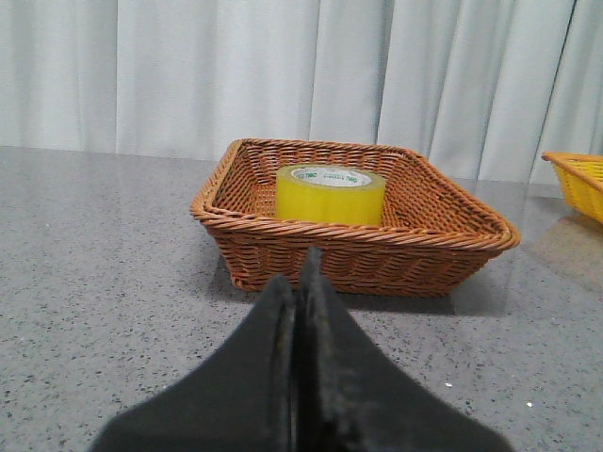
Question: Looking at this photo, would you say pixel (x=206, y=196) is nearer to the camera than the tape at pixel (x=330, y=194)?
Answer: yes

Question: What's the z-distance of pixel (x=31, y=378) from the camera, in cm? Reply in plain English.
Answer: The estimated depth of pixel (x=31, y=378) from the camera is 24.8 cm.

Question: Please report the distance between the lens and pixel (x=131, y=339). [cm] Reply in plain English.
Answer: From the viewpoint of this photo, pixel (x=131, y=339) is 28.8 cm away.

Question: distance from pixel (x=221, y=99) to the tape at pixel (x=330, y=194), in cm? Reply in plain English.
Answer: The 3D distance between pixel (x=221, y=99) and the tape at pixel (x=330, y=194) comes to 40.7 cm.

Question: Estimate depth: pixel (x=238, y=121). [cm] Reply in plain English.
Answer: The depth of pixel (x=238, y=121) is 77.0 cm.

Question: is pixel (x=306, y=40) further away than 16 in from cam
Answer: yes

